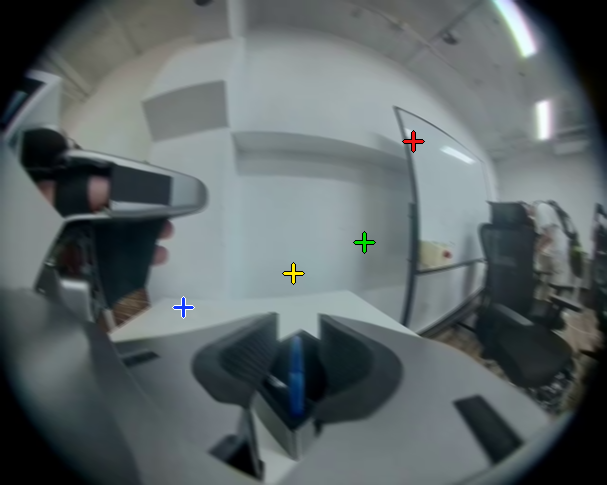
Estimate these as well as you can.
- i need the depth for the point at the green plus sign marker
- 32.6 in
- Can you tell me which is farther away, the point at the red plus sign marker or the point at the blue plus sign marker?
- the point at the red plus sign marker
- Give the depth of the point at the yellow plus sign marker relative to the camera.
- 29.5 in
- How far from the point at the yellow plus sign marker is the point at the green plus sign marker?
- 18.3 in
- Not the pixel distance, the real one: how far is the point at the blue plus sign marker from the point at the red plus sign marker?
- 48.5 in
